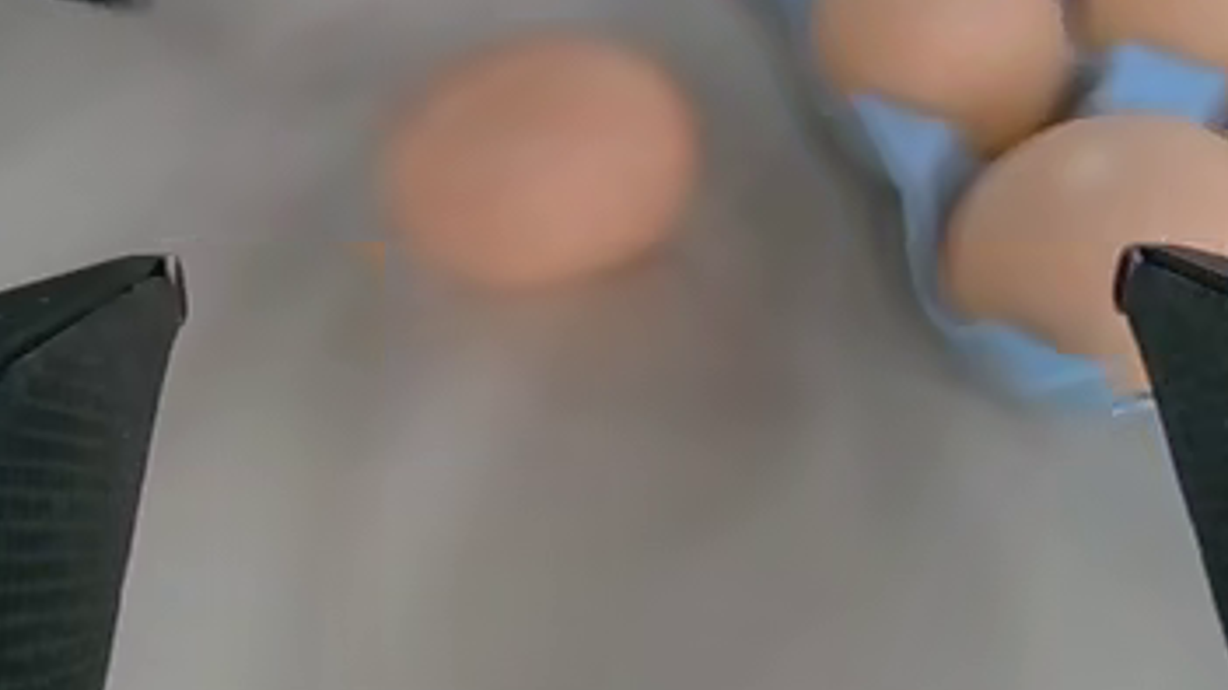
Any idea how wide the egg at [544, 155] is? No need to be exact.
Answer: Looks like 0.05 meters.
